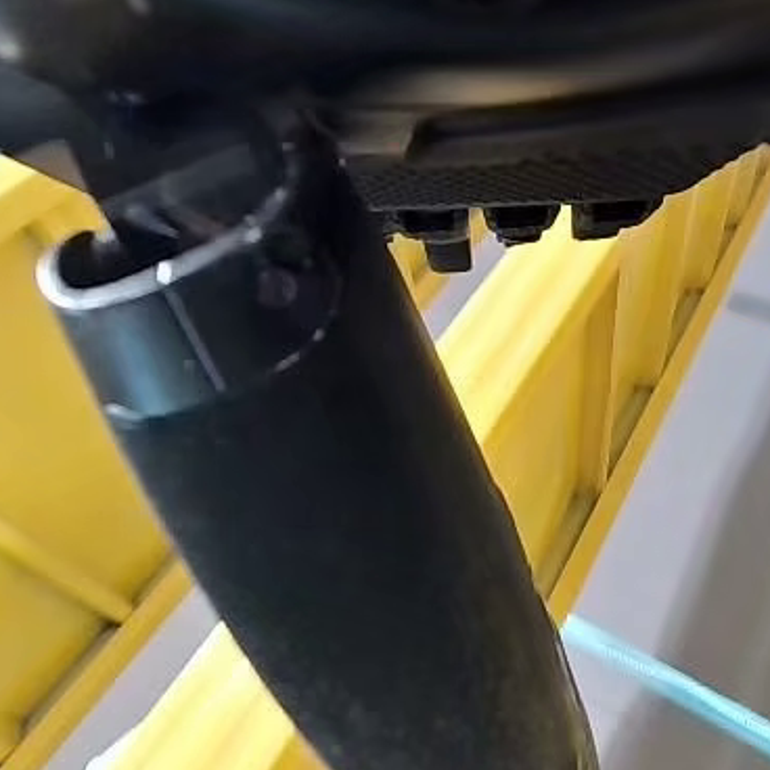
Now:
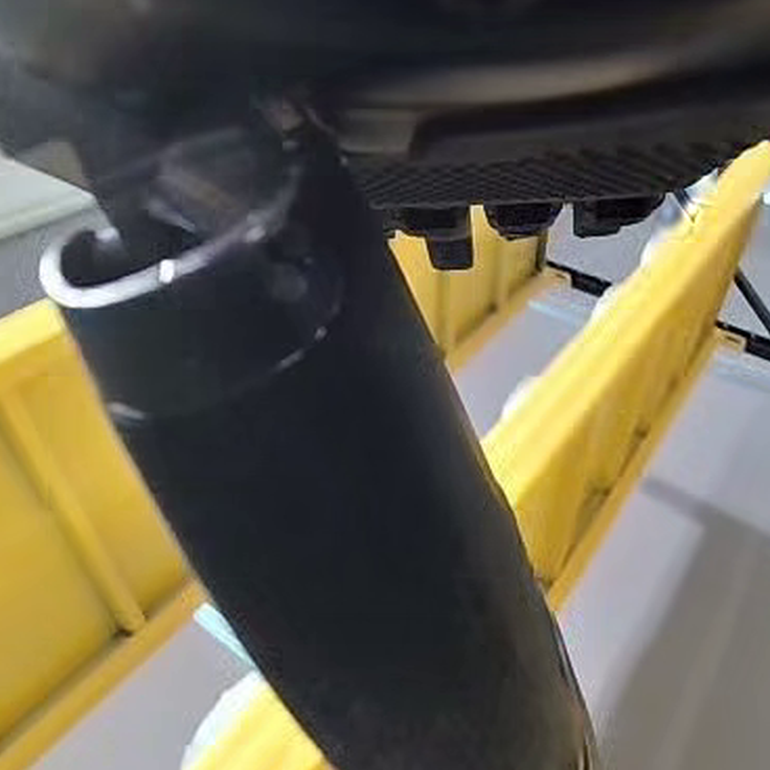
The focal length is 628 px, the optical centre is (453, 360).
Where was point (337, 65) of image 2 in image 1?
on the gripper
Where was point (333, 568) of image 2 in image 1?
on the gripper
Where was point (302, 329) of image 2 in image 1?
on the gripper
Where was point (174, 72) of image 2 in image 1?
on the gripper
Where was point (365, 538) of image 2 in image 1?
on the gripper
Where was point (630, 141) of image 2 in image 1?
on the gripper
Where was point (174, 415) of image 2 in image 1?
on the gripper
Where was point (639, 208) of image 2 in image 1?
on the gripper
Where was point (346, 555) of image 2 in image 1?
on the gripper
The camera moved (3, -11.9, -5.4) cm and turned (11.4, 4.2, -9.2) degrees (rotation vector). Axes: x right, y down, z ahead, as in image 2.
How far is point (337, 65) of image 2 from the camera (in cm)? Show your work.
In image 1: it moves with the camera, so can't triangulate
Depth ~ 5.2 cm
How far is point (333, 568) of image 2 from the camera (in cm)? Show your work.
In image 1: it moves with the camera, so can't triangulate
Depth ~ 6.8 cm
